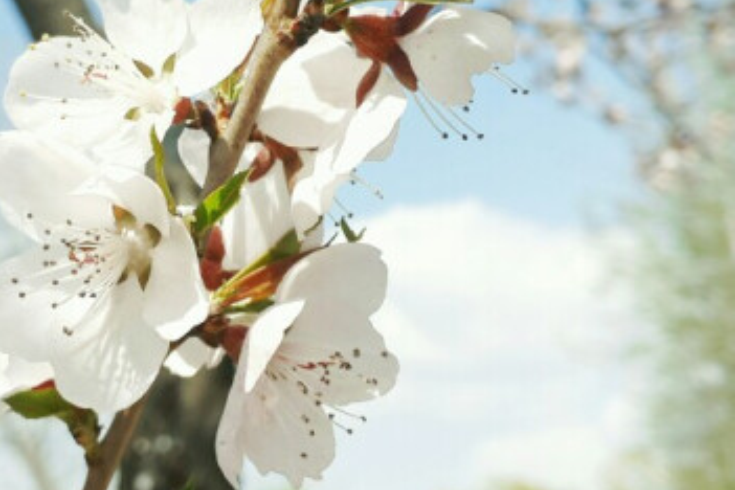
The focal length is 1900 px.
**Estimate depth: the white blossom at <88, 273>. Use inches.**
11

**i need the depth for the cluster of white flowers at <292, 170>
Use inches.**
11

